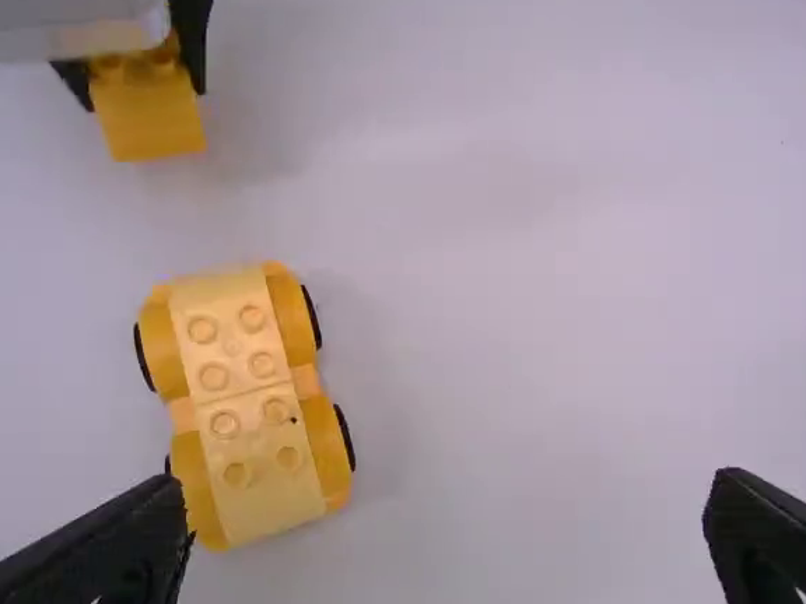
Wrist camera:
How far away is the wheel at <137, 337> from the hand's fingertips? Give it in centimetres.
14 cm
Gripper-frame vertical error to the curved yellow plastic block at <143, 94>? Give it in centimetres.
up: 6 cm
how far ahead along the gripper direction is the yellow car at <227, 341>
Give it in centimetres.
9 cm
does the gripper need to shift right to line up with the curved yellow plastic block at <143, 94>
no
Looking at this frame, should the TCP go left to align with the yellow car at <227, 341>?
yes
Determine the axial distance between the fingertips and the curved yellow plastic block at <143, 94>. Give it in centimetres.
13 cm
